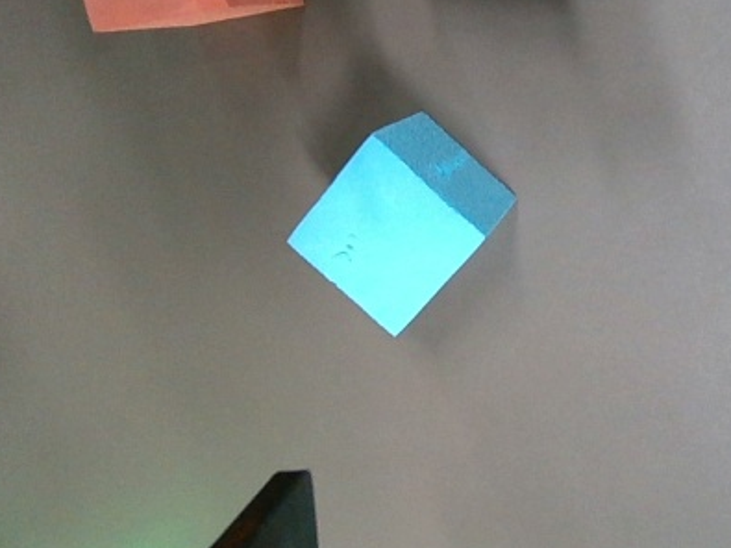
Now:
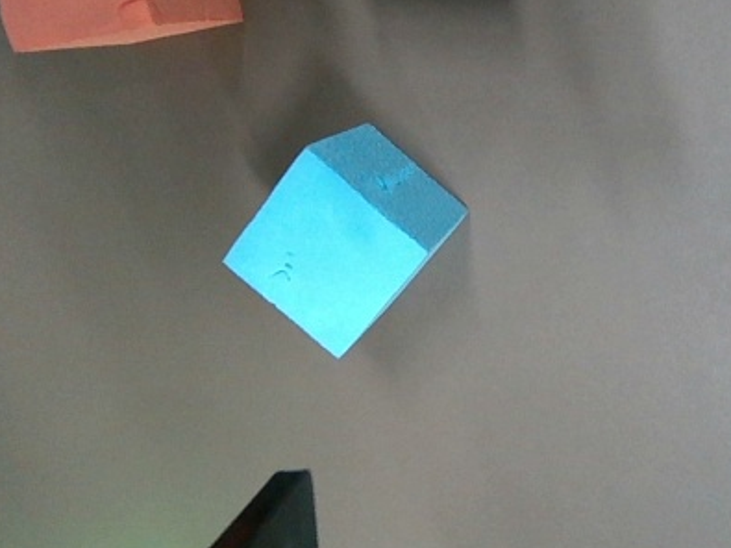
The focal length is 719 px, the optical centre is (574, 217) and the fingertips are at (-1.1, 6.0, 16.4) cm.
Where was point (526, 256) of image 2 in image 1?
[571, 243]
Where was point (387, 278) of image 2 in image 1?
[443, 260]
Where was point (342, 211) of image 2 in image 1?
[404, 195]
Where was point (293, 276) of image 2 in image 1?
[354, 257]
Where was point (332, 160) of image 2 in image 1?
[394, 145]
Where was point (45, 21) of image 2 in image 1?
[124, 1]
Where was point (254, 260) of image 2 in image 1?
[317, 240]
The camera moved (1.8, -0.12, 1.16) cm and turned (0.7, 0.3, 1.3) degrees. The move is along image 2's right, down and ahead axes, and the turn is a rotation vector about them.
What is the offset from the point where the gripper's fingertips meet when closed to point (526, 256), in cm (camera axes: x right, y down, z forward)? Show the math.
Match in image 1: (571, 243)
Lens distortion: small
Without the rotation = (571, 243) rotated by (-0.7, -0.3, -1.3) degrees = (568, 252)
Disparity in x = 568 - 526 = 42 px
Pixels from centre = 568 - 574 = -6 px
Depth = (focal length * move right - pixels from centre * move ahead) / disparity = (719 * 1.8 - (-6) * 1.16) / 42 = (1294.2 - (-6.96)) / 42 = 1301.16 / 42 = 31.0 cm
Right of the camera = (x - centre x) * depth / focal length = (526 - 574) * 31.0 / 719 = -2.1 cm
Down from the camera = (y - centre y) * depth / focal length = (256 - 217) * 31.0 / 719 = 1.7 cm
Offset = (right, down, depth) - fingertips = (-2.1, 1.7, 31.0) - (-1.1, 6.0, 16.4) = (-1.0, -4.3, 14.6) cm
Is that point where the fingertips would close? no
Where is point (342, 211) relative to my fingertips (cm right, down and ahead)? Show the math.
Match in image 1: (404, 195)
Lens distortion: small
Without the rotation = (404, 195) rotated by (-0.7, -0.3, -1.3) degrees = (400, 208)
Disparity in x = 400 - 342 = 58 px
Pixels from centre = 400 - 574 = -174 px
Depth = (focal length * move right - pixels from centre * move ahead) / disparity = (719 * 1.8 - (-174) * 1.16) / 58 = (1294.2 - (-201.84)) / 58 = 1496.04 / 58 = 25.8 cm
Right of the camera = (x - centre x) * depth / focal length = (342 - 574) * 25.8 / 719 = -8.3 cm
Down from the camera = (y - centre y) * depth / focal length = (211 - 217) * 25.8 / 719 = -0.2 cm
Offset = (right, down, depth) - fingertips = (-8.3, -0.2, 25.8) - (-1.1, 6.0, 16.4) = (-7.2, -6.2, 9.4) cm
Is that point where the fingertips would close? no
